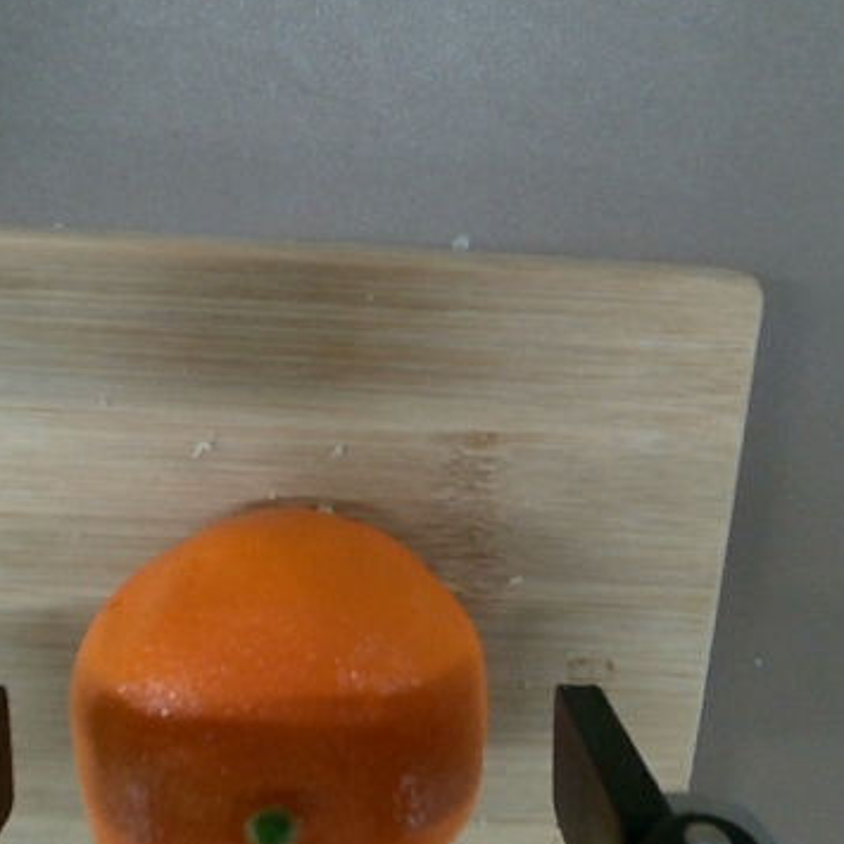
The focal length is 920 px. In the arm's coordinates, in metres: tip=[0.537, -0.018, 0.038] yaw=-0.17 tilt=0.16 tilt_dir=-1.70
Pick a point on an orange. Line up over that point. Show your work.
Orange: at (279, 693)
Spot straight below the gripper: (285, 705)
Offset right in the image: about 0.001 m
Offset up in the image: about 0.014 m
Image right, in the arm's axes = (cos(yaw), sin(yaw)) = (cos(-0.17), sin(-0.17)) = (0.986, -0.169)
Image up, in the arm's axes = (-sin(yaw), cos(yaw)) = (0.169, 0.986)
Move = offset right * image right + offset up * image up = 0.001 * (0.986, -0.169) + 0.014 * (0.169, 0.986) = (0.003, 0.014) m
Goal = tip + move = (0.537, -0.018) + (0.003, 0.014) = (0.540, -0.004) m
Distance to move = sqrt(0.003^2 + 0.014^2) = 0.014 m
Lined up already (within 0.02 m)? 0.014 < 0.02, so yes
